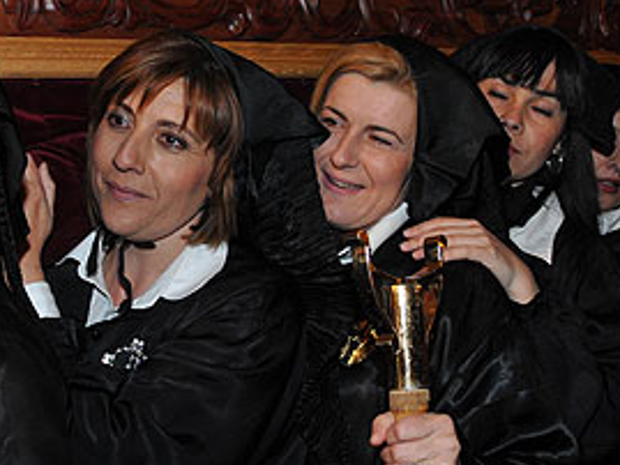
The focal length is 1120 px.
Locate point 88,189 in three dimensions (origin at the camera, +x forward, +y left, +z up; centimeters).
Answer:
(252, 50, 10)

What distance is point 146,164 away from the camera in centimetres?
234

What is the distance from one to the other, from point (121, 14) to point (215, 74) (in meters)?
0.68

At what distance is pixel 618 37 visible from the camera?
14.8 feet

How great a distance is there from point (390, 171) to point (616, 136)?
4.11 feet

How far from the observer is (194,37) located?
8.17ft

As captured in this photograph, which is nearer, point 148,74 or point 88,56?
point 148,74

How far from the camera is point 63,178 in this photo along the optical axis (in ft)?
9.24

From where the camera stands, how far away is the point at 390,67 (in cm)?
268

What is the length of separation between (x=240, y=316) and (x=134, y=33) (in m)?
1.12

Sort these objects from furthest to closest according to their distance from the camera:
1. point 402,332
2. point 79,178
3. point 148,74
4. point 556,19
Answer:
point 556,19 > point 79,178 > point 148,74 > point 402,332

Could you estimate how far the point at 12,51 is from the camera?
108 inches

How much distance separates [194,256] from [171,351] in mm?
276

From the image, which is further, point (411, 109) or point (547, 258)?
point (547, 258)

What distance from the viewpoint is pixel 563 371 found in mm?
2696

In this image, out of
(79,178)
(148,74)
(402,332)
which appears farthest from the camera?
(79,178)

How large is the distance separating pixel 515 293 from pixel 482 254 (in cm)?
15

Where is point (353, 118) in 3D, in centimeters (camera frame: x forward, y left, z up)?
(266, -10, 27)

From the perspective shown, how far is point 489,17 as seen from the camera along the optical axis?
13.2 ft

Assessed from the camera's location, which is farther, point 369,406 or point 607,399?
point 607,399

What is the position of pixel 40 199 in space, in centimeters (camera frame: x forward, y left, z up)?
(257, 63, 8)

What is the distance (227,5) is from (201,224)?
104 centimetres

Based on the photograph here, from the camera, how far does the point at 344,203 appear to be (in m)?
2.62
